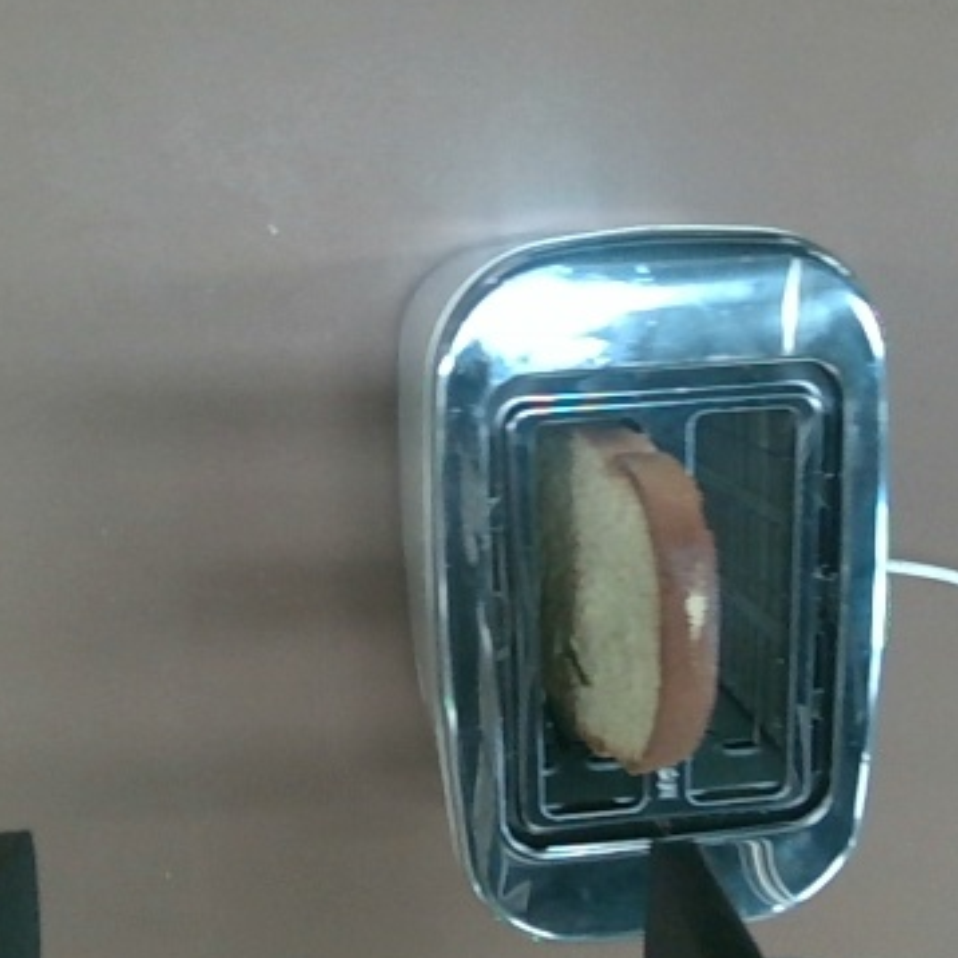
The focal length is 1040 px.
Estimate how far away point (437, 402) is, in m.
0.331
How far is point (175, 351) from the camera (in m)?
0.495
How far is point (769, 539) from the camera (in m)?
0.372
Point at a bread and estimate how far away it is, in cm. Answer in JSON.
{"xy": [624, 541], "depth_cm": 31.1}
